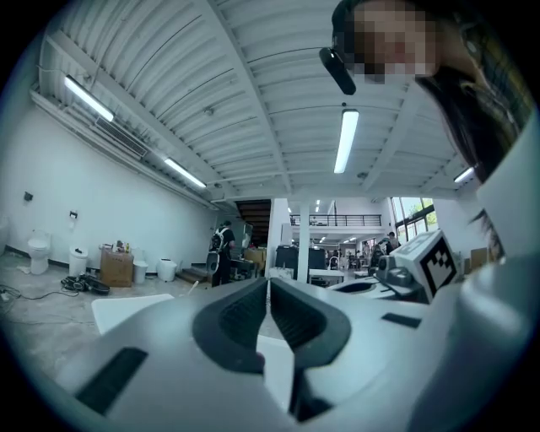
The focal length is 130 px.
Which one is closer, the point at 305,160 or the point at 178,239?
the point at 305,160

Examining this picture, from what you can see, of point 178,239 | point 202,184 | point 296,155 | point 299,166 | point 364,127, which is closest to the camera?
point 364,127

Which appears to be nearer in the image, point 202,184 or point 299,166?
point 299,166

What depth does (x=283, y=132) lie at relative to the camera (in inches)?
68.21

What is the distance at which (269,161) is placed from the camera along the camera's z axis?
8.050 ft

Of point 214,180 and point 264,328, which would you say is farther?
point 214,180

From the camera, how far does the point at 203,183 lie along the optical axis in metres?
2.827

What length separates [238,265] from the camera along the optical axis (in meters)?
2.662

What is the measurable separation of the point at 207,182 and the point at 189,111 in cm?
178.6

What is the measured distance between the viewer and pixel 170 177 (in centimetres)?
314.0

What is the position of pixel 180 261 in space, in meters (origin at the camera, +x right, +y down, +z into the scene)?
(-2.752, 1.488, 3.462)

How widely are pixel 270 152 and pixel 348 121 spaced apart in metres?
1.413

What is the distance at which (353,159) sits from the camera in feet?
6.700

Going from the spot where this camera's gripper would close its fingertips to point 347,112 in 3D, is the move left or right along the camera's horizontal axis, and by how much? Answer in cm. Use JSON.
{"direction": "right", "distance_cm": 84.5}

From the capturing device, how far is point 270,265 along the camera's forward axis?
318.6 cm

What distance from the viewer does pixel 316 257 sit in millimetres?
2996

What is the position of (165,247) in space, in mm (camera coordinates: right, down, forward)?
(-2901, 921, 3006)

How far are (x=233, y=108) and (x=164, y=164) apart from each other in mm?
2495

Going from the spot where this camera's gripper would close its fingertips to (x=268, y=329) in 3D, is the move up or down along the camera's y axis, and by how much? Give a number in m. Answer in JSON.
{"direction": "down", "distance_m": 1.572}

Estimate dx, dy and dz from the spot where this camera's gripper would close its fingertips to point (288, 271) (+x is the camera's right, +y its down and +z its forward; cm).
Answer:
(41.8, 104.1, 223.3)

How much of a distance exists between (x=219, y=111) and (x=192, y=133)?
71.9 centimetres

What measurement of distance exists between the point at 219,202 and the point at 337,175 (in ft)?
12.219

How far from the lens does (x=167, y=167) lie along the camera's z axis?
8.955ft

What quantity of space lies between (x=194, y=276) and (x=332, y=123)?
15.345 feet

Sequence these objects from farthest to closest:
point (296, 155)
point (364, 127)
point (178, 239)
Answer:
1. point (178, 239)
2. point (296, 155)
3. point (364, 127)

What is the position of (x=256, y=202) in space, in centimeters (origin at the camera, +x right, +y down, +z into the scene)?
(-36.6, -44.2, 411.2)

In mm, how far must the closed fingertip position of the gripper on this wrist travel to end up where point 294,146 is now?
2305
